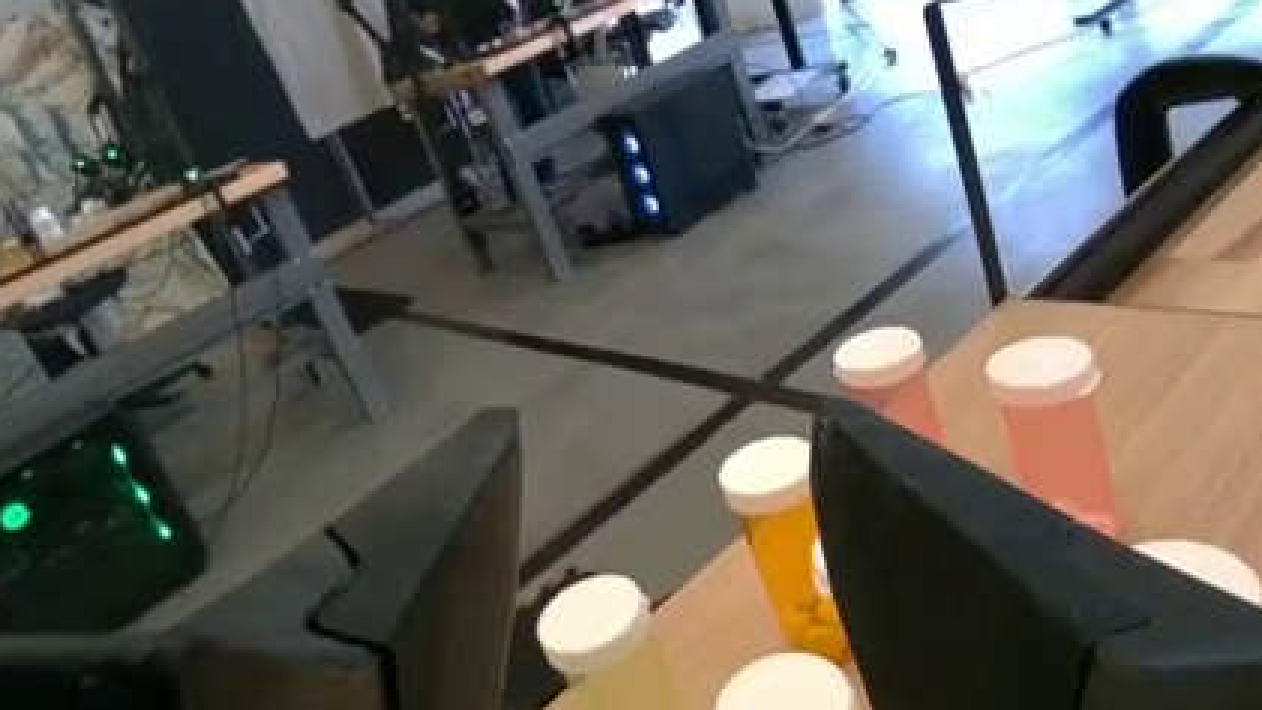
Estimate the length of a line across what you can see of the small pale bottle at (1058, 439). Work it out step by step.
Real size ≈ 2.3 cm
Edge pixels: (1013, 446), (1102, 433)
Size in pixels = √((1102 − 1013)² + (446 − 433)²) = 90 px
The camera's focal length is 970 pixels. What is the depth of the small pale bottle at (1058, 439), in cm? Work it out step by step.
Depth = focal length × real size / size in pixels = 970 × 2.3 / 90 = 24.8 cm
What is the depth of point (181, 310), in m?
2.748
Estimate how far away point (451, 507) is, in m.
0.078
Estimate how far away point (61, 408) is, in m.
2.265
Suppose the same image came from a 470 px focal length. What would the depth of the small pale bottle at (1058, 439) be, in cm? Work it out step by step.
Depth = focal length × real size / size in pixels = 470 × 2.3 / 90 = 12.0 cm
